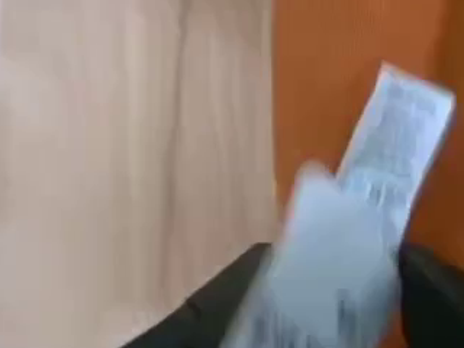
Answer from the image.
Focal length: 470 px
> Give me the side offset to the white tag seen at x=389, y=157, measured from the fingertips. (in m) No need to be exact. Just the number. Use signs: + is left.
-0.01
